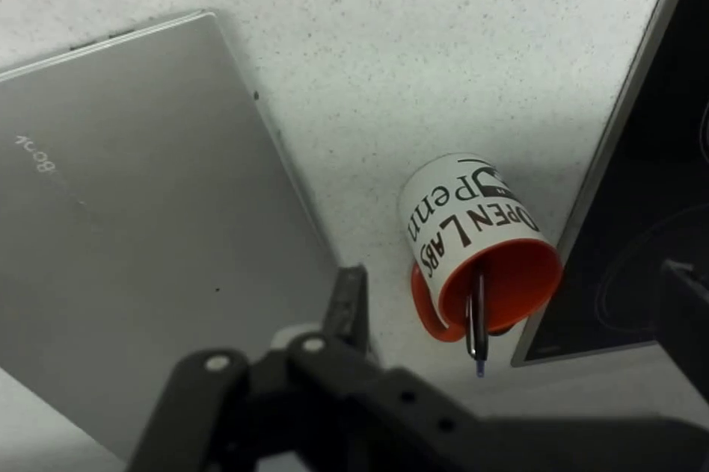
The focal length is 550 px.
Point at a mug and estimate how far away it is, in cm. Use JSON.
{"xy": [473, 234], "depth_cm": 32.8}
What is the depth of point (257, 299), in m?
0.406
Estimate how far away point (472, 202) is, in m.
0.349
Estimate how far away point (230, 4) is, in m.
0.290
